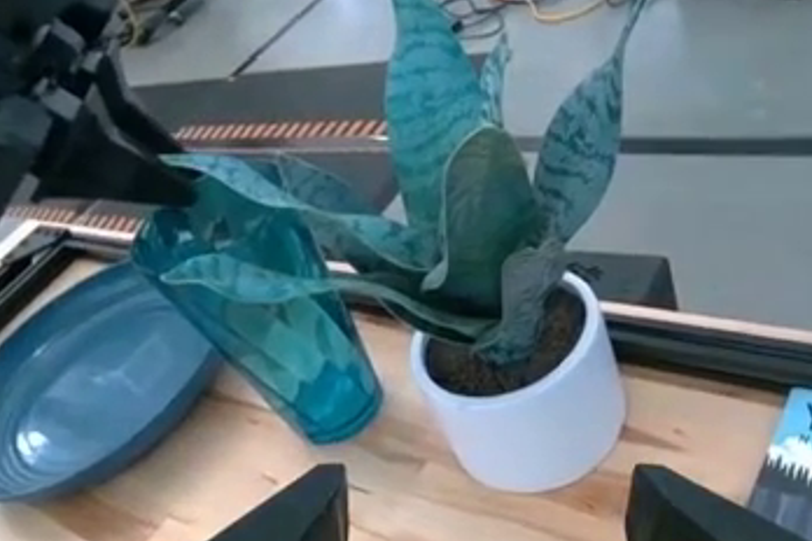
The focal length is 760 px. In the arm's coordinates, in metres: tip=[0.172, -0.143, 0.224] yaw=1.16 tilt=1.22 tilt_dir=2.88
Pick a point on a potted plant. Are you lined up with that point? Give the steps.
Potted plant: at (481, 304)
Spot straight below the gripper: below the picture
Error right in the picture ≈ -0.027 m
Error up in the picture ≈ 0.191 m
Picture right, in the arm's axes = (cos(yaw), sin(yaw)) = (cos(1.16), sin(1.16)) = (0.399, 0.917)
Picture up, in the arm's axes = (-sin(yaw), cos(yaw)) = (-0.917, 0.399)
Move = error right × picture right + error up × picture up = -0.027 × (0.399, 0.917) + 0.191 × (-0.917, 0.399) = (-0.186, 0.051) m
New position = tip + move = (0.172, -0.143) + (-0.186, 0.051) = (-0.014, -0.092) m
Distance to move = √((-0.186)² + 0.051²) = 0.193 m
Lined up (within 0.02 m)? 0.193 ≥ 0.02, so no
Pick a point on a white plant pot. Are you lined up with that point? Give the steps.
White plant pot: at (533, 437)
Spot straight below the gripper: below the picture
Error right in the picture ≈ -0.028 m
Error up in the picture ≈ 0.184 m
Picture right, in the arm's axes = (cos(yaw), sin(yaw)) = (cos(1.16), sin(1.16)) = (0.399, 0.917)
Picture up, in the arm's axes = (-sin(yaw), cos(yaw)) = (-0.917, 0.399)
Move = error right × picture right + error up × picture up = -0.028 × (0.399, 0.917) + 0.184 × (-0.917, 0.399) = (-0.180, 0.048) m
New position = tip + move = (0.172, -0.143) + (-0.180, 0.048) = (-0.008, -0.095) m
Distance to move = √((-0.180)² + 0.048²) = 0.186 m
Lined up (within 0.02 m)? 0.186 ≥ 0.02, so no
